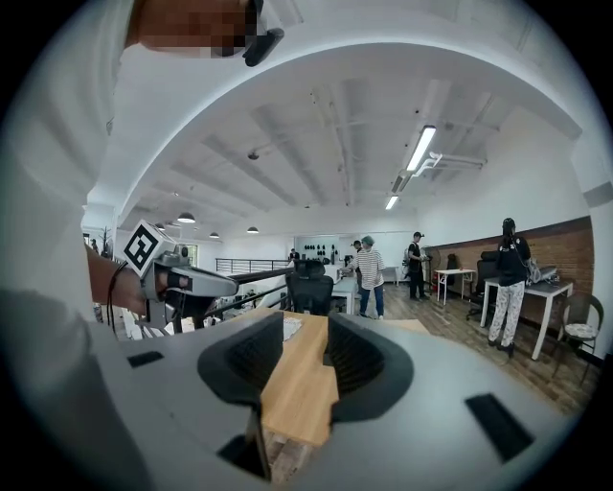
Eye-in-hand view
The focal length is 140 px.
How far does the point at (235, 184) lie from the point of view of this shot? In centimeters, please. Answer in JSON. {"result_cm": 434}
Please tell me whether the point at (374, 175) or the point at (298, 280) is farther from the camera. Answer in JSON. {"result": "point at (374, 175)"}
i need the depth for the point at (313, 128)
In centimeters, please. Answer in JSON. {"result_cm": 233}
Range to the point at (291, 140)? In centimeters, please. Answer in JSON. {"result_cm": 268}
